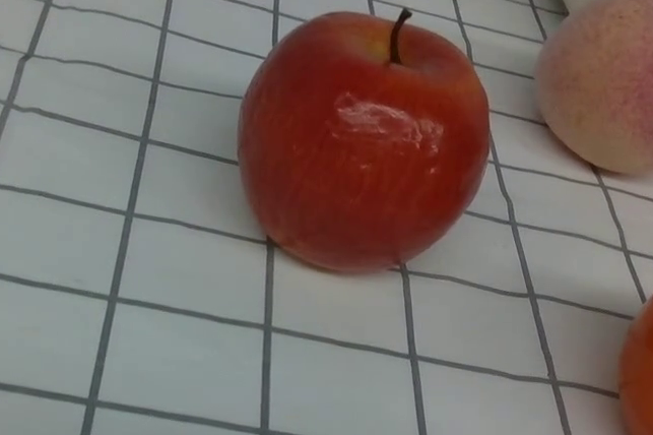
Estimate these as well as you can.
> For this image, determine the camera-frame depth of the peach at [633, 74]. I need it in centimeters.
It's 34.7cm away.
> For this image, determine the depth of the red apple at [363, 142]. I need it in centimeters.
It's 25.3cm away.
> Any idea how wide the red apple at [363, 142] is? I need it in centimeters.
Roughly 7.4cm.
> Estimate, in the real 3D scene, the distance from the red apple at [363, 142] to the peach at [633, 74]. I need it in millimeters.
roughly 153mm
